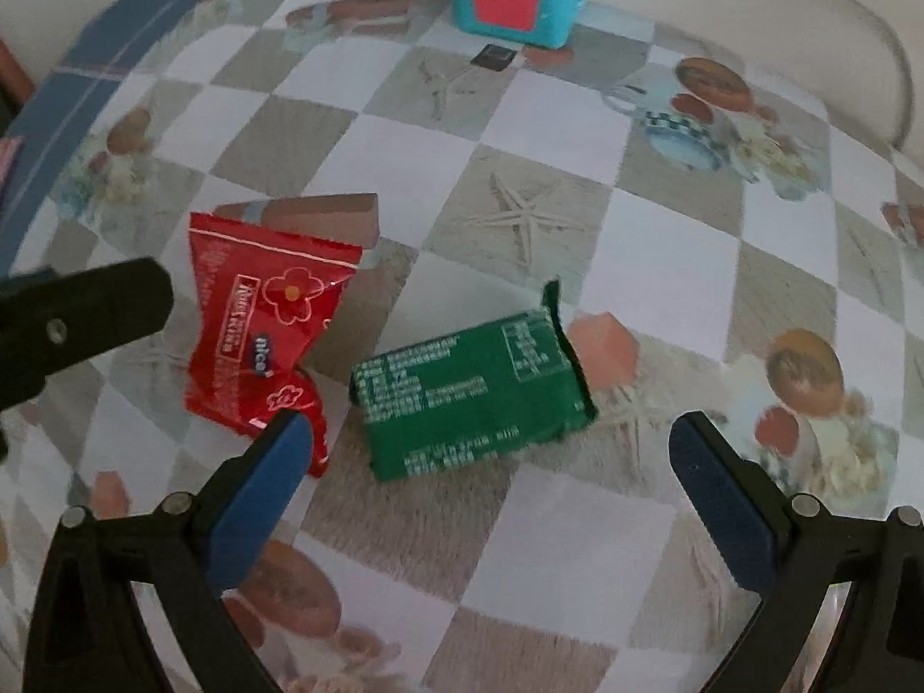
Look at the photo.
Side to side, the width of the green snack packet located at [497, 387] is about 4 cm.
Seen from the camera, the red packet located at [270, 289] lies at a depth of 12 cm.
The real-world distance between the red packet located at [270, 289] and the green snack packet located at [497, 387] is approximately 8 cm.
